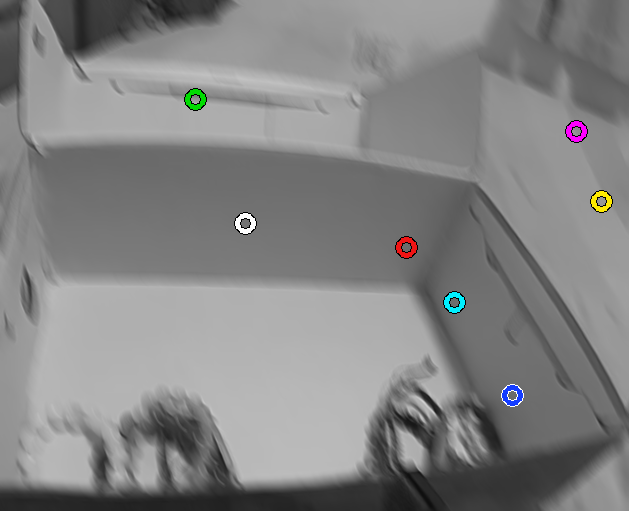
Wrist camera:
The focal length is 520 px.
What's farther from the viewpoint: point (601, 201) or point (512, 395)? point (601, 201)
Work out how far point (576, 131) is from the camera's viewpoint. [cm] roughly 115.0cm
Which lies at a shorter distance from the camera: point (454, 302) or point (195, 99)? point (454, 302)
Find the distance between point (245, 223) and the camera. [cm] roughly 37.8cm
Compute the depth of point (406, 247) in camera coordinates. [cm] roughly 43.3cm
